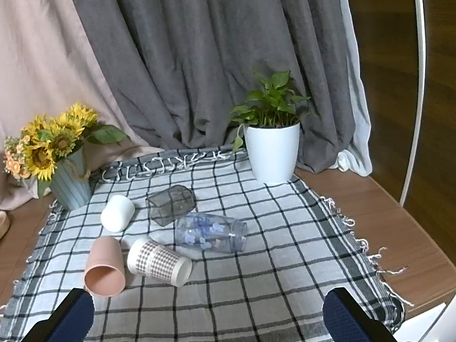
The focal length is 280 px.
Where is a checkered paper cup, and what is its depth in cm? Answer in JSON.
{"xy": [159, 260], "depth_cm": 44.5}
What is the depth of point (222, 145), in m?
0.824
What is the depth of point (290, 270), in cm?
45.6
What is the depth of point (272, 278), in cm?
44.8
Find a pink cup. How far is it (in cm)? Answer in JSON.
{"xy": [106, 268], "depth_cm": 46.7}
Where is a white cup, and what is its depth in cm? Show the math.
Pixel: (117, 213)
Endpoints: (104, 207), (129, 222)
Apparent size = sqrt((129 - 104)**2 + (222 - 207)**2) = 29 px
Actual size ~ 6.6 cm
Depth = focal length * actual size / apparent size = 280 * 6.6 / 29 = 63.7 cm
